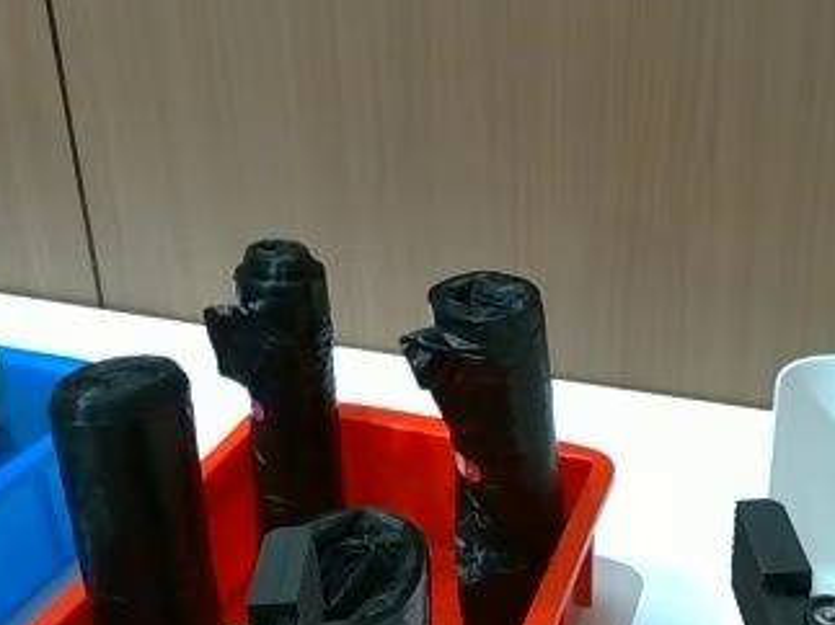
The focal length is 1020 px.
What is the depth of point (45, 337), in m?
0.716
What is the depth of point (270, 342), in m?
0.432
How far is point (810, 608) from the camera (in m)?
0.139
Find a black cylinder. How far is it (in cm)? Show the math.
Location: (125, 430)
Edges: (80, 575), (211, 557)
Apparent span = √((211 - 80)² + (575 - 557)²) = 132 px
Actual span ≈ 4.3 cm
Depth = focal length · actual span / apparent span = 1020 · 4.3 / 132 = 33.2 cm
